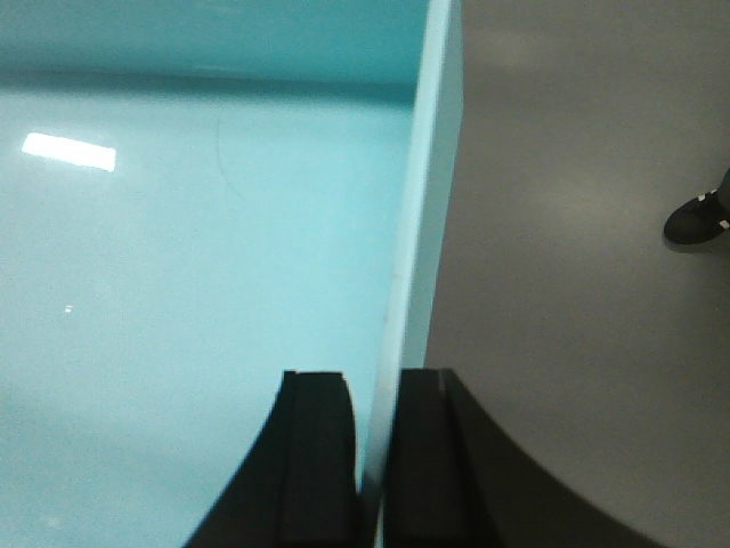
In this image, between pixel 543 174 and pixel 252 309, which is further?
pixel 543 174

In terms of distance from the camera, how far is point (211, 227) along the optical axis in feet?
0.77

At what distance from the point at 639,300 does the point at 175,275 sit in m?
1.15

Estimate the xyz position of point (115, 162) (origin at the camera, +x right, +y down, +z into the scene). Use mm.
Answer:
(-105, -39, 241)

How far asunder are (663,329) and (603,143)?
1.383 ft

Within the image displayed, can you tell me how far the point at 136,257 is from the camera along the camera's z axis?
236 millimetres

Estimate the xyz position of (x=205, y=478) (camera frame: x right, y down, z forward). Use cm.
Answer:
(-6.1, 8.7, 22.0)

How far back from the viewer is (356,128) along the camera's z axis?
9.29 inches

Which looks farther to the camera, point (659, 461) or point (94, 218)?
point (659, 461)

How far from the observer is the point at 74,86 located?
0.25 m

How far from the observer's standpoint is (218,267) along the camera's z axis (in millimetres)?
232

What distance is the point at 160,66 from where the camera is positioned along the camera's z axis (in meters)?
0.24

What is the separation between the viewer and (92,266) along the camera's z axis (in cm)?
23.8

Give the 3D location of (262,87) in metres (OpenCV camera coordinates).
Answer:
(-0.044, -0.073, 0.244)

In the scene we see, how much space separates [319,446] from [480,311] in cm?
123.3

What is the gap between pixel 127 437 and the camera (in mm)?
224

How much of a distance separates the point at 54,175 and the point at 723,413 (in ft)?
3.15

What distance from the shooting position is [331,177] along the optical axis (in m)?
0.23

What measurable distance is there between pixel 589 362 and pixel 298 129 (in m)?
1.14

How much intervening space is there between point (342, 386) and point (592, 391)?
1.22 metres

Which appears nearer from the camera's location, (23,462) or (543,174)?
(23,462)
